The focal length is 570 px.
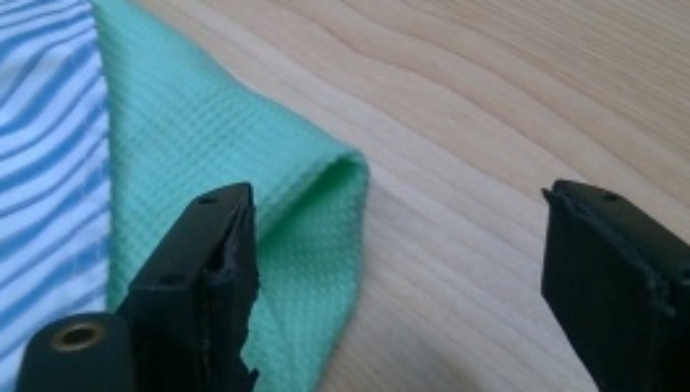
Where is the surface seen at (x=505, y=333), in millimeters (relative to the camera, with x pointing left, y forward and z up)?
(-38, 133, -32)

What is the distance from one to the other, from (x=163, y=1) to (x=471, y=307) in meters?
0.138

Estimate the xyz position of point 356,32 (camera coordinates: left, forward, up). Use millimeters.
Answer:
(-4, 180, 52)

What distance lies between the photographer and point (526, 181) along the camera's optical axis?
0.502ft

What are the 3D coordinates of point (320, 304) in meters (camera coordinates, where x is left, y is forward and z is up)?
(0.006, 0.132, -0.025)

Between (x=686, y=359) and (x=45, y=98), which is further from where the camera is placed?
(x=45, y=98)

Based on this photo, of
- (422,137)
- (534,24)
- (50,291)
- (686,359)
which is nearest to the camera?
(686,359)

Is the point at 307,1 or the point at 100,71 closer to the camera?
the point at 100,71

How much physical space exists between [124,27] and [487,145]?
10.5 centimetres

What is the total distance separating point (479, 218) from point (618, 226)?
0.226 feet

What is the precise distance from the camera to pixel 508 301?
13.7 centimetres

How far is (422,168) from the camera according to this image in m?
0.155

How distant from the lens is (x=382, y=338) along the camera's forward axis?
13.3 cm

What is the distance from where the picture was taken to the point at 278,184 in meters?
0.124

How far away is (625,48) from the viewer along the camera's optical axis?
0.579 ft

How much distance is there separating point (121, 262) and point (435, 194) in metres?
0.079

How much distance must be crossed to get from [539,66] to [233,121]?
98 mm

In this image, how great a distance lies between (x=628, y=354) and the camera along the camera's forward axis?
73mm

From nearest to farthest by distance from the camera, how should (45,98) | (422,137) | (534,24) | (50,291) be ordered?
1. (50,291)
2. (45,98)
3. (422,137)
4. (534,24)

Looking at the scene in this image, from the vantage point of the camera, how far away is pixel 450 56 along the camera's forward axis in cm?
17.5

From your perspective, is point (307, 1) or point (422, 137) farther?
point (307, 1)

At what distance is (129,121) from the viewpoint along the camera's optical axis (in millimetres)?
136

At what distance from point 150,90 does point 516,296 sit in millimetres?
102
